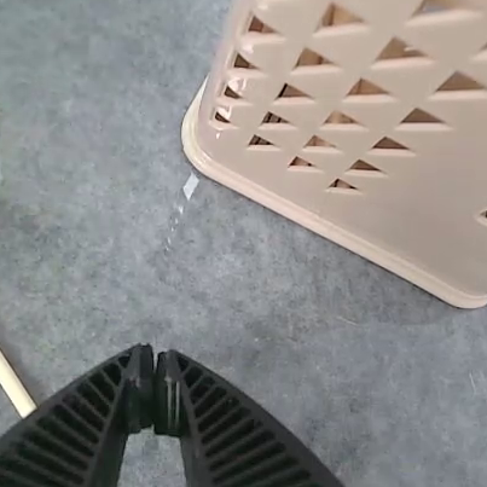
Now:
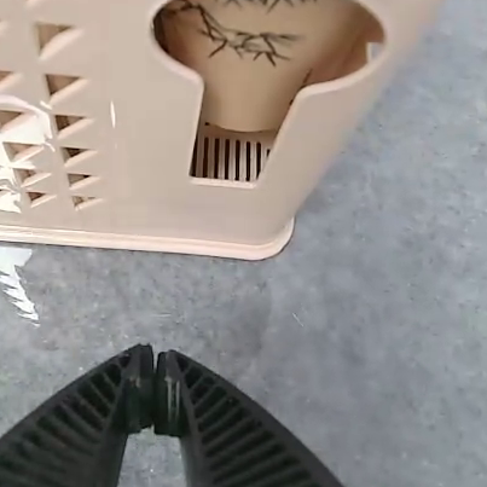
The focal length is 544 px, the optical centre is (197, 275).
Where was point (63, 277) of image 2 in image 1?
[268, 244]
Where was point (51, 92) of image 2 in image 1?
[436, 88]
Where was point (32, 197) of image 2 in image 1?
[294, 162]
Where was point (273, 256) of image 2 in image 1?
[470, 309]
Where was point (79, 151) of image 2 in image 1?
[396, 147]
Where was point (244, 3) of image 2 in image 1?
out of view
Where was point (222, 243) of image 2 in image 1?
[432, 276]
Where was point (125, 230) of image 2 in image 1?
[349, 225]
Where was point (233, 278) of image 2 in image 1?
[424, 313]
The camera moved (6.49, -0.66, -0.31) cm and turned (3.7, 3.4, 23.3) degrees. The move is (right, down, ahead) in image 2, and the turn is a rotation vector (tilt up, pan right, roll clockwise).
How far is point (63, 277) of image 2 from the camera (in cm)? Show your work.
In image 1: (268, 244)
Lens distortion: small
Corrected for the turn = (268, 244) rotated by (-3.7, -3.4, -23.3) degrees = (225, 259)
Shift in x = 225 - 63 = 162 px
Pixels from centre = 225 - 197 = 28 px
Depth = (focal length * move right - pixels from centre * move ahead) / shift = (544 * 6.49 - 28 * (-0.31)) / 162 = (3530.56 - (-8.68)) / 162 = 3539.24 / 162 = 21.8 cm
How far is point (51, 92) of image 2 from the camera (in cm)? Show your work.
In image 1: (436, 88)
Lens distortion: small
Corrected for the turn = (436, 88) rotated by (-3.7, -3.4, -23.3) degrees = (312, 60)
Shift in x = 312 - 51 = 261 px
Pixels from centre = 312 - 197 = 115 px
Depth = (focal length * move right - pixels from centre * move ahead) / shift = (544 * 6.49 - 115 * (-0.31)) / 261 = (3530.56 - (-35.65)) / 261 = 3566.21 / 261 = 13.7 cm
